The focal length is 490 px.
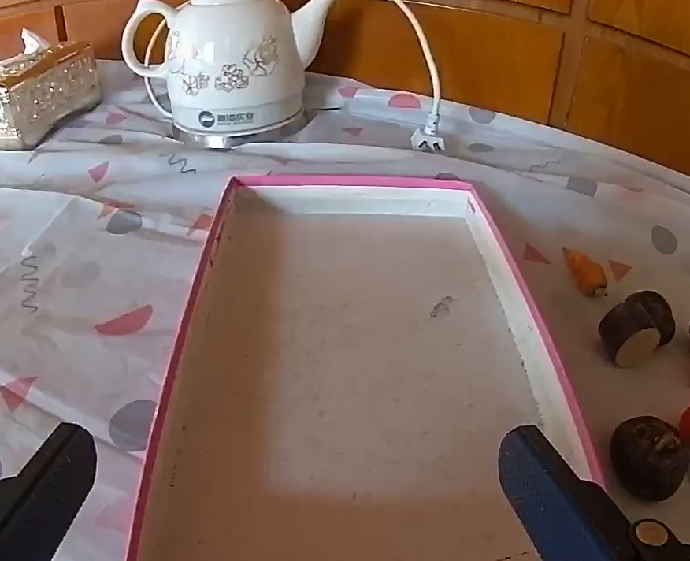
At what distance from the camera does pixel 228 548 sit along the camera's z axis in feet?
0.557

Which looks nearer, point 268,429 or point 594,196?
point 268,429

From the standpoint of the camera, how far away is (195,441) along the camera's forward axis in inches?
8.17

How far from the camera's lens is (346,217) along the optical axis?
1.184 feet

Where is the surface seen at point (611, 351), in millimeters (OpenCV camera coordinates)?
(167, 43, 267)

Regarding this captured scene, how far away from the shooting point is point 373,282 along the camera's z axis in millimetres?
304

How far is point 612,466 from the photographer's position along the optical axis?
8.30 inches

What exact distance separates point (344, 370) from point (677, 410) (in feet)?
0.693

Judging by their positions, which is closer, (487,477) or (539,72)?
(487,477)

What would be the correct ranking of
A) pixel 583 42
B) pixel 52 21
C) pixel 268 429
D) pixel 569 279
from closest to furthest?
1. pixel 268 429
2. pixel 569 279
3. pixel 583 42
4. pixel 52 21

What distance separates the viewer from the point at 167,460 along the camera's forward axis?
18.7 centimetres

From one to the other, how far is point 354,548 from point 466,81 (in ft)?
1.615

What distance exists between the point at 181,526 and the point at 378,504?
0.274ft

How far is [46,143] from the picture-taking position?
484mm

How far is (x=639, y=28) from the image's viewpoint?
397 mm

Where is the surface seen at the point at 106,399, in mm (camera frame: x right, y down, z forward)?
(-122, 62, 223)

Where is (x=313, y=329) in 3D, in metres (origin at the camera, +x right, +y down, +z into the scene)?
(-0.017, 0.028, 0.271)

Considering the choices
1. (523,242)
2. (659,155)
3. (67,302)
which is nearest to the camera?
(67,302)

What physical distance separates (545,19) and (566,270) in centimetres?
29.6

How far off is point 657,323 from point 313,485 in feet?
0.797

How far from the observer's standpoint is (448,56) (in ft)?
1.637

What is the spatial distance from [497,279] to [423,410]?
4.48 inches

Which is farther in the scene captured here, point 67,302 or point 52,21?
point 52,21
